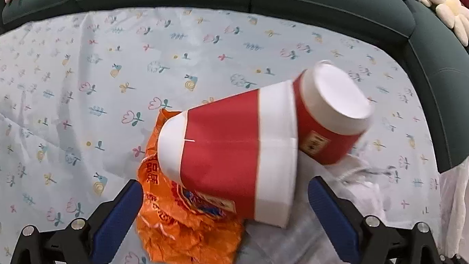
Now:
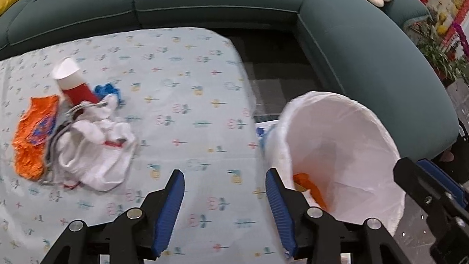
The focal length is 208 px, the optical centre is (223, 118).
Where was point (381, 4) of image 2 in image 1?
[466, 44]
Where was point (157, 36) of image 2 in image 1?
[349, 46]
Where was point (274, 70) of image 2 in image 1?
hidden
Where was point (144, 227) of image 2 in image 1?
on the gripper
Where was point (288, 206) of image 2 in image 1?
on the gripper
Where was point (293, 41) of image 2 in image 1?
hidden
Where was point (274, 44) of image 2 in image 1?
hidden
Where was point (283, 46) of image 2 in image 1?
hidden
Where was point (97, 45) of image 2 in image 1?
[271, 29]
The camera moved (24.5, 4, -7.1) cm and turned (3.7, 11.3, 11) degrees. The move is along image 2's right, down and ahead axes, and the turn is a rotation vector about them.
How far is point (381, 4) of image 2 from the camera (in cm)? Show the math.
Match in image 1: (466, 44)
Lens distortion: too large to triangulate
Depth by eye ≈ 83.1 cm
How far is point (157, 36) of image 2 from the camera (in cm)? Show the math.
Match in image 1: (349, 46)
Lens distortion: too large to triangulate
Depth by eye ≈ 37.1 cm
